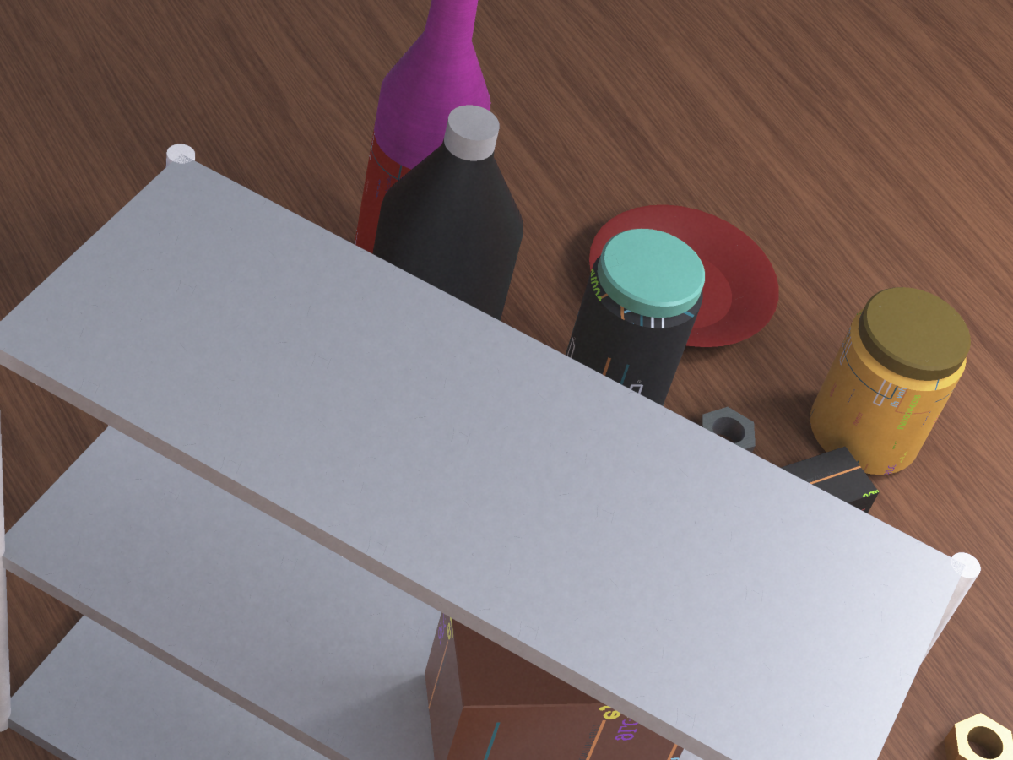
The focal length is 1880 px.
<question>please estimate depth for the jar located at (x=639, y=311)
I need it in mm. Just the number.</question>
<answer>1246</answer>
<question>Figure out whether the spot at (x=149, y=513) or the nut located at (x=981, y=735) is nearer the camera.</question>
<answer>spot at (x=149, y=513)</answer>
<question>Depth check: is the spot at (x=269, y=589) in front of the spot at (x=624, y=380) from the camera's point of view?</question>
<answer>Yes</answer>
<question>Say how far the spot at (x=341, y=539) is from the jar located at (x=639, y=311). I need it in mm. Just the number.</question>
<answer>461</answer>
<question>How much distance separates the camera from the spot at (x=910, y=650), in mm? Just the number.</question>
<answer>847</answer>
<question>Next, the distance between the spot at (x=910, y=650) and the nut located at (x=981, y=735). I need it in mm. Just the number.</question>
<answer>425</answer>
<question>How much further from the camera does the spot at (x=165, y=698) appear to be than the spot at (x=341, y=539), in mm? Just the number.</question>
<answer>313</answer>
